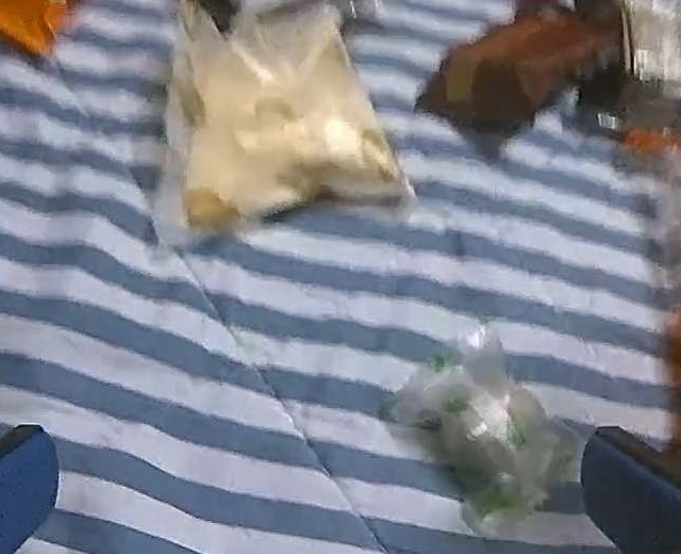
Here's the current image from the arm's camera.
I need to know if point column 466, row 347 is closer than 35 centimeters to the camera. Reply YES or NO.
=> YES
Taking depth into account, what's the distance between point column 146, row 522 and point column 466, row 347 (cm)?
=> 11.4 centimeters
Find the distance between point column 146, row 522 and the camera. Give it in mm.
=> 212 millimeters
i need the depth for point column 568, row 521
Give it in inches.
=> 9.1 inches
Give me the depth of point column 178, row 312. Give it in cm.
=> 24.7 centimeters
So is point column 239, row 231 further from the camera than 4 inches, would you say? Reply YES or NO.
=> YES
